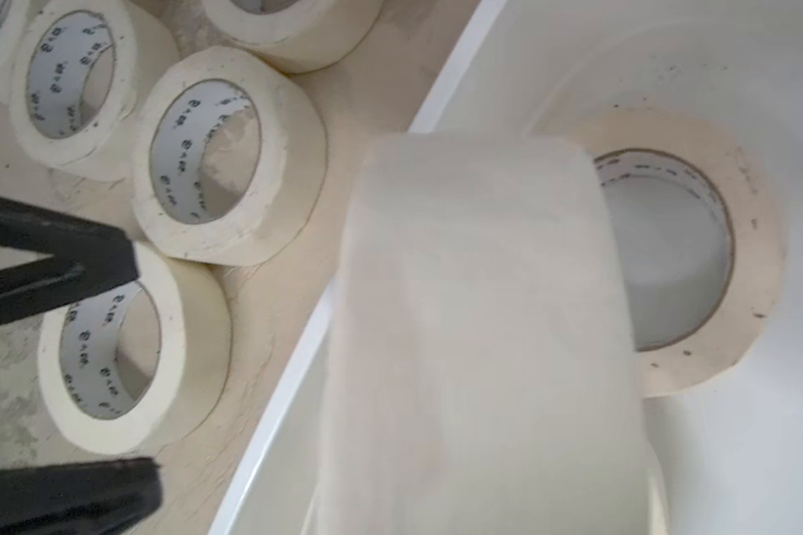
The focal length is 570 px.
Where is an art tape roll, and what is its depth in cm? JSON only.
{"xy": [109, 414], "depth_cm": 34.3}
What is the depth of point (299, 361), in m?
0.231
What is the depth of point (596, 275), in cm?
7.2
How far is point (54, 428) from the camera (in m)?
0.393
